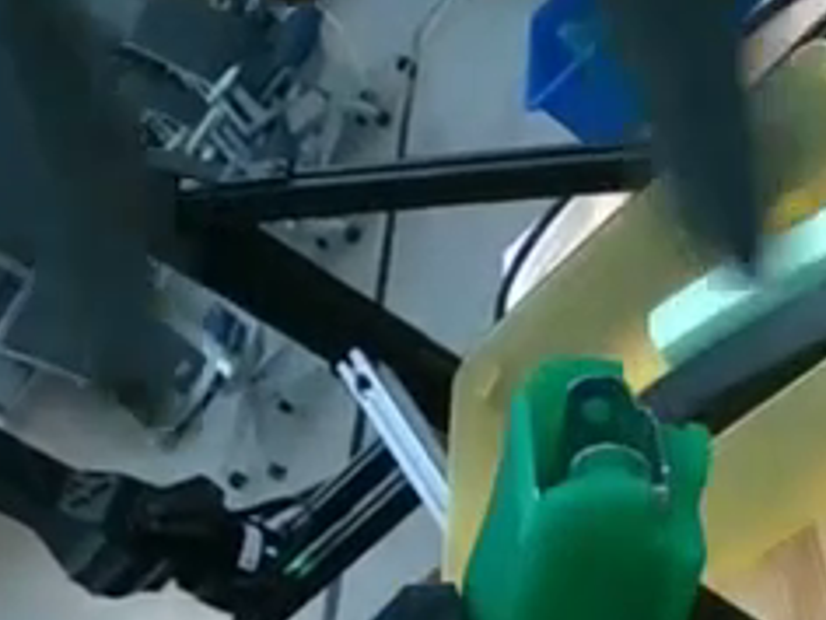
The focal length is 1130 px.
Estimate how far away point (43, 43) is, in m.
0.10
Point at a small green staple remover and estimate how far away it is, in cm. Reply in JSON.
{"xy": [572, 576], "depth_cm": 8.5}
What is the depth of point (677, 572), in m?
0.09
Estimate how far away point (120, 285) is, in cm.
9.3
